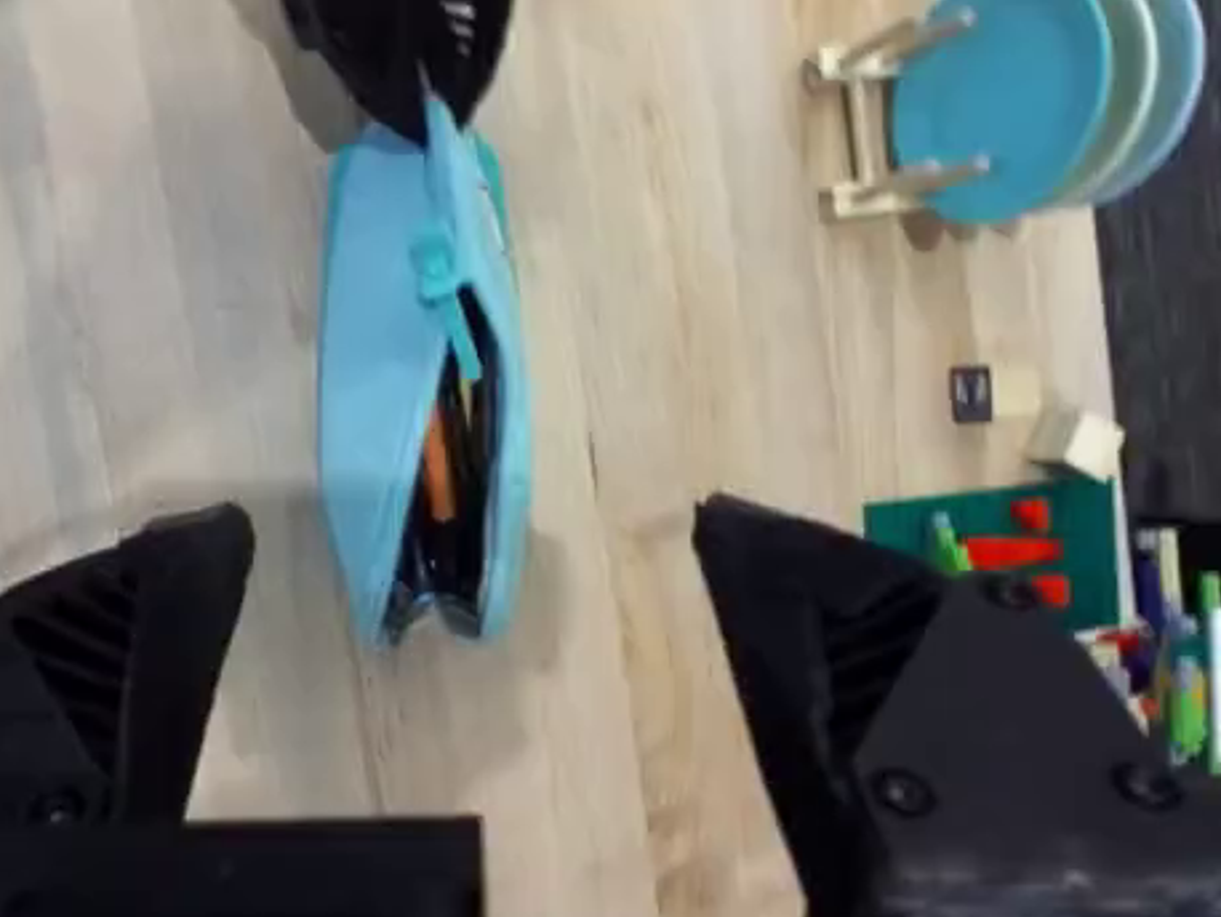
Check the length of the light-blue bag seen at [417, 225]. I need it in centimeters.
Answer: ~19.0 cm.
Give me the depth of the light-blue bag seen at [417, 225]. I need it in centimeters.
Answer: ~38.2 cm.
